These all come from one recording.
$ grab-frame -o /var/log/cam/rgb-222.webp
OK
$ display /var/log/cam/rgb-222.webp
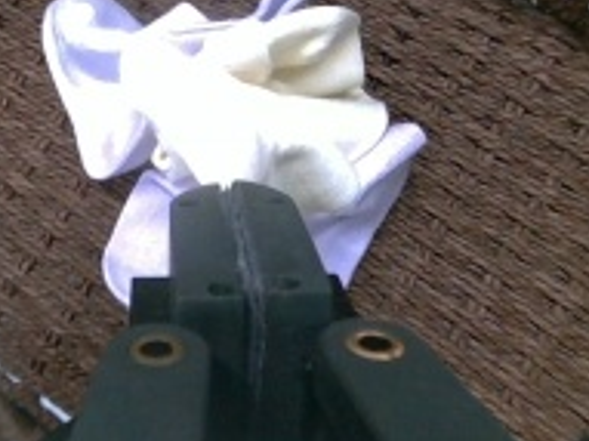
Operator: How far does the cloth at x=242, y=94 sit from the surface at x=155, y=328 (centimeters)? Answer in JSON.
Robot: {"answer_cm": 14.6}
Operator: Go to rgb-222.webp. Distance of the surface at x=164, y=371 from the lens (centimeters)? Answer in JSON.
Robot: {"answer_cm": 6.7}
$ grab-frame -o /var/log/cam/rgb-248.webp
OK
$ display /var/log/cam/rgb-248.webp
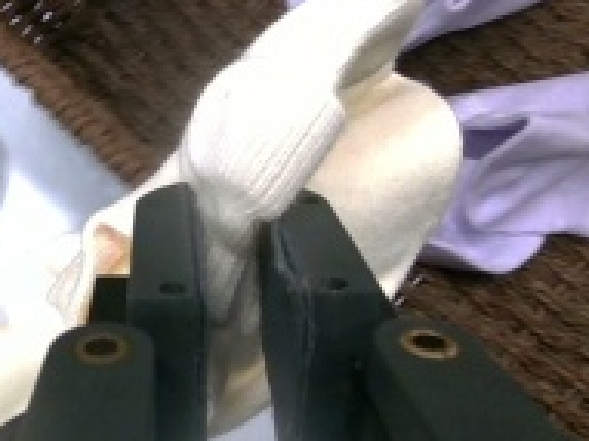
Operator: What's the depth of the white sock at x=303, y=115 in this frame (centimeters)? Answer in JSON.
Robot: {"answer_cm": 9.8}
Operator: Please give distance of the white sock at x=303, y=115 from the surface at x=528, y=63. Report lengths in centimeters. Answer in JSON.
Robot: {"answer_cm": 23.9}
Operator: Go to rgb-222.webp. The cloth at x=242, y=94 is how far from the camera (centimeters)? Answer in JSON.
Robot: {"answer_cm": 21.0}
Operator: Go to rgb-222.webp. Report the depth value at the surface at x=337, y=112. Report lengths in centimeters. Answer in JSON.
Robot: {"answer_cm": 23.4}
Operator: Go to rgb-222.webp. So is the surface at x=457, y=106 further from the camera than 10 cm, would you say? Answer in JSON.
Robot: {"answer": true}
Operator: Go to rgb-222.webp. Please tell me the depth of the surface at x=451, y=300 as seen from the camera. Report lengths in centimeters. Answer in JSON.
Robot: {"answer_cm": 26.5}
